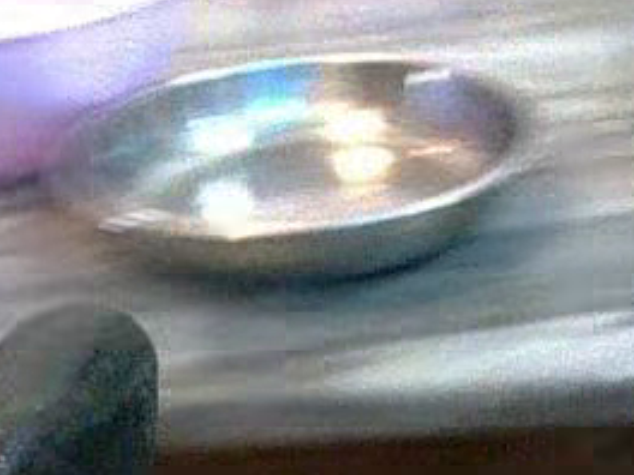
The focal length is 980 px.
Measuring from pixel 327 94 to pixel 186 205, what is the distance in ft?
0.259

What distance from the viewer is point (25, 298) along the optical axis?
0.302m

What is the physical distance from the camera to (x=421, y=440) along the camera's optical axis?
254 mm

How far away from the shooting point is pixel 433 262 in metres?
0.299

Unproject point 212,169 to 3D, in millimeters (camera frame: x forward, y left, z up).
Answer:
(363, 38, 25)

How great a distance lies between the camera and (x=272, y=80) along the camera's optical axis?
1.278 ft

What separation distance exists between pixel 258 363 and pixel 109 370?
17.4 centimetres

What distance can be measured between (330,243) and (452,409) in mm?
58

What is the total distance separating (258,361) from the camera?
26.1cm

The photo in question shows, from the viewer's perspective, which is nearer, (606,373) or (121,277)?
(606,373)

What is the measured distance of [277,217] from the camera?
1.106ft

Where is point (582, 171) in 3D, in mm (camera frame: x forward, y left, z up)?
(351, -97, 24)

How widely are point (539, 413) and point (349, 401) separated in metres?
0.050

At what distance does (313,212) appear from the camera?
1.106 feet

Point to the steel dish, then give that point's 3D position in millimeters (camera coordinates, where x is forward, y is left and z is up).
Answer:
[291,161], at (366, 9, 28)

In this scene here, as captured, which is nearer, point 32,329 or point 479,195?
point 32,329

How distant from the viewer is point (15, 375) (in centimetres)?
8.2
